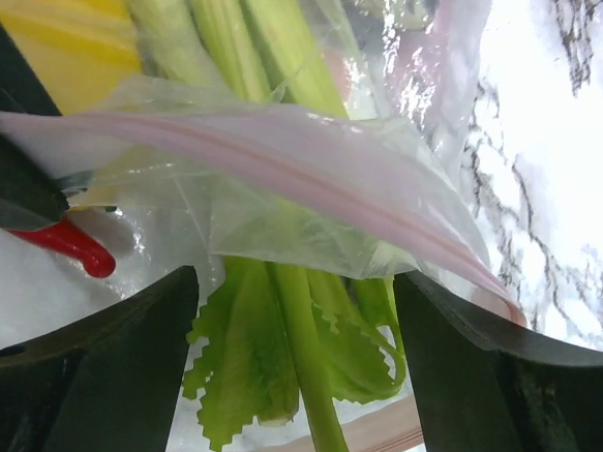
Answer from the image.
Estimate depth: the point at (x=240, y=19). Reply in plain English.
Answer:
I'd say 146 mm.
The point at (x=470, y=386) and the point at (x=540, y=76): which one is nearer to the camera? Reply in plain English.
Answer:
The point at (x=470, y=386), it seems.
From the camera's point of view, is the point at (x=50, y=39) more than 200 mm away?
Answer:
nope
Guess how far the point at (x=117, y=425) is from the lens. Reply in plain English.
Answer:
89 mm.
